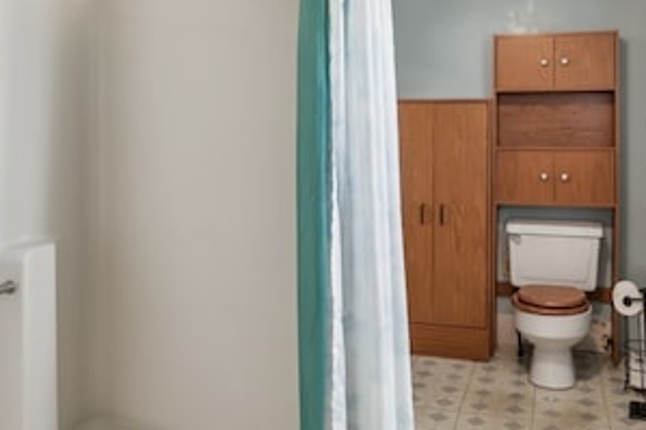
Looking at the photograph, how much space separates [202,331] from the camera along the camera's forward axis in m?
1.93

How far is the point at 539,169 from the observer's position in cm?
335

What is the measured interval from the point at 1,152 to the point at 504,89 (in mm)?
2593

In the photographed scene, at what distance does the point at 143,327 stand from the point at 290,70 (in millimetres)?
947

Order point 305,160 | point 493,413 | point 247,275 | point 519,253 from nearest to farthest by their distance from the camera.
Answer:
1. point 305,160
2. point 247,275
3. point 493,413
4. point 519,253

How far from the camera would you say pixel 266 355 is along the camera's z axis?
1.85m

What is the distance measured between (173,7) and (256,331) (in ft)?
3.37

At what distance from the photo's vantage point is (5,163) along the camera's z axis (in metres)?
1.72

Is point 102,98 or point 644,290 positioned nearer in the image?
point 102,98

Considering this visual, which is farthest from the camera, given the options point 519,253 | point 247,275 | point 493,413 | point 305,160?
point 519,253

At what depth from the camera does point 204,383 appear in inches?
76.5

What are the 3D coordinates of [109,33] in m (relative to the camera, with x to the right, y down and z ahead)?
(-0.68, -0.59, 1.93)

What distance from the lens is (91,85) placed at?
196 centimetres

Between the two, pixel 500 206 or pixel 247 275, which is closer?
pixel 247 275

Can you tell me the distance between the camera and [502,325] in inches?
148

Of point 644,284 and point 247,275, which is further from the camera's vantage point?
point 644,284

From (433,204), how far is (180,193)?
1.89 meters

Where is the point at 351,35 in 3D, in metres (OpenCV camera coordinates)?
(0.08, -0.47, 1.49)

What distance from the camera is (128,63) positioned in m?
1.91

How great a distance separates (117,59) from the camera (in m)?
1.93

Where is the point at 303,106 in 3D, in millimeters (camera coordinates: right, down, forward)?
(-43, -276, 1471)

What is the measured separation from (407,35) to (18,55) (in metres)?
2.56

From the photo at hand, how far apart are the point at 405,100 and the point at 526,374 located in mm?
1710
